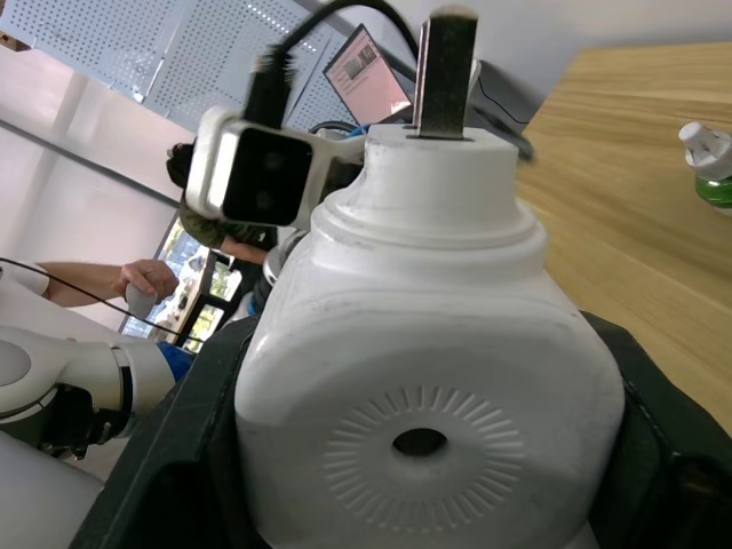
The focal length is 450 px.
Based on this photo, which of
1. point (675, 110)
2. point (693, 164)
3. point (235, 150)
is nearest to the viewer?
point (235, 150)

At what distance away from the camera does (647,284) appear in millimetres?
351

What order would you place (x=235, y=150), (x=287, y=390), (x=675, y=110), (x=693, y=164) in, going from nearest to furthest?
(x=287, y=390)
(x=235, y=150)
(x=693, y=164)
(x=675, y=110)

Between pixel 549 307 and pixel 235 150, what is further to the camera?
pixel 235 150

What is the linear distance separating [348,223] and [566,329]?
3.3 centimetres

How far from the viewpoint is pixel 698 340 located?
0.987 ft

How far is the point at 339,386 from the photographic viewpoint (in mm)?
59

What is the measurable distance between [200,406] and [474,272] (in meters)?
0.043

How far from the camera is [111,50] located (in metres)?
1.059

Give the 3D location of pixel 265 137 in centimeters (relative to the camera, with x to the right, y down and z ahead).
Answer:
(-4.2, -5.8, 19.0)

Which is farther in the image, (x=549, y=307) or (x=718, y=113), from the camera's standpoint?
(x=718, y=113)

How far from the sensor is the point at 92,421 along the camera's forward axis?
31.0 cm

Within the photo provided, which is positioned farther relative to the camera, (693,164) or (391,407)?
(693,164)

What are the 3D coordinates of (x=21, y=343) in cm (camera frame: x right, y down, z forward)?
(-23.3, 4.6, 29.9)

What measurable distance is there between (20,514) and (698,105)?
0.559m

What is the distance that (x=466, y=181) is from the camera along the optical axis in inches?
2.34

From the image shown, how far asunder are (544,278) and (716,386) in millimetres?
298

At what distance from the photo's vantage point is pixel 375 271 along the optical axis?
0.062m

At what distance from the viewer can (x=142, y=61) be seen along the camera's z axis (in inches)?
42.56

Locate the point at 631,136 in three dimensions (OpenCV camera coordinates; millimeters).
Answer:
(264, -137, 436)

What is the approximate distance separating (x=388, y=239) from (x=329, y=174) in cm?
14.5

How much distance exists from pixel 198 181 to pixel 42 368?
210 millimetres

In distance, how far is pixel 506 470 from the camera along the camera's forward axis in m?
0.066
